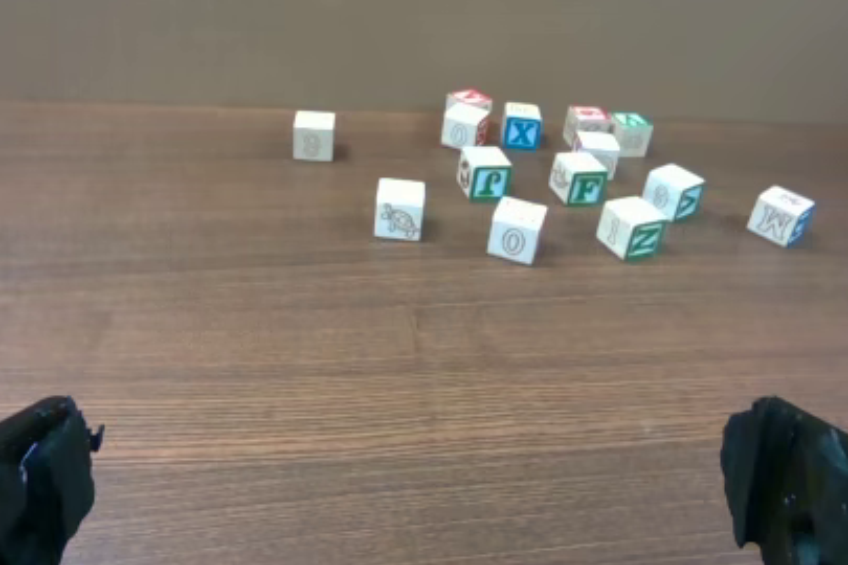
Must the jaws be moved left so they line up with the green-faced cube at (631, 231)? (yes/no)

no

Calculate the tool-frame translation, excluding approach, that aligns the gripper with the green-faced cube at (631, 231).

Move 13.8 cm to the right and 14.7 cm down.

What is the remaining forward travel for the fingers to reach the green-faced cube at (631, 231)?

32.0 cm or so.

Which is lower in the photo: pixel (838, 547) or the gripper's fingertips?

In the photo, pixel (838, 547) appears lower than the gripper's fingertips.

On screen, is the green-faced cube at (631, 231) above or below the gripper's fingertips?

The green-faced cube at (631, 231) appears above the gripper's fingertips in the shot.

